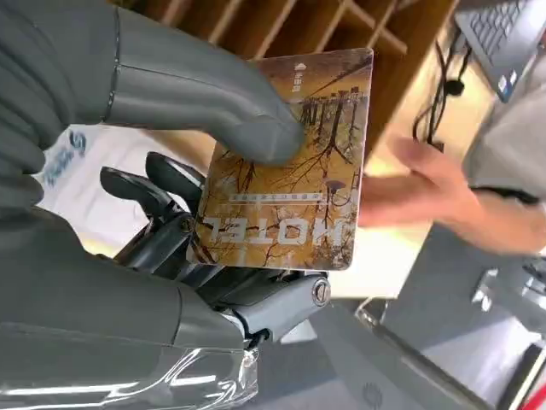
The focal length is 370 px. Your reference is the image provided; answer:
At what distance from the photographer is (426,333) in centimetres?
285.7

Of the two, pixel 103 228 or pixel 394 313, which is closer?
pixel 103 228

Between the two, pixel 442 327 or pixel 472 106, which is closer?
pixel 472 106

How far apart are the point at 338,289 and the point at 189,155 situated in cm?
30.4

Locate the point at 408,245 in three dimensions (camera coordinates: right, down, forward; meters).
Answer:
(0.221, 0.066, 0.588)

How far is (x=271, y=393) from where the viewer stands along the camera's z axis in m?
1.849

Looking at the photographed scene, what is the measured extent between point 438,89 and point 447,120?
0.195 ft

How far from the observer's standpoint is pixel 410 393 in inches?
49.69

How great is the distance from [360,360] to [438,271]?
1474 mm

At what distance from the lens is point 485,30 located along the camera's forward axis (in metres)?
0.466

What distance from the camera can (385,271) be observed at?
1.887 feet

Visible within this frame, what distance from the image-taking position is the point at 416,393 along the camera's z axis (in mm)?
1270

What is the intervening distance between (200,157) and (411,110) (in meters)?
0.291

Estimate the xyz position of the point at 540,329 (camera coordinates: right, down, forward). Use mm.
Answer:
(2136, 992, 2777)

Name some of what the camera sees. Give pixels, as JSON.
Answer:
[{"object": "card", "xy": [289, 166]}]

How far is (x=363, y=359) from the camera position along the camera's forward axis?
1408 mm

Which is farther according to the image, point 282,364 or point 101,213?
point 282,364

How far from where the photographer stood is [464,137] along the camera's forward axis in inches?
21.94
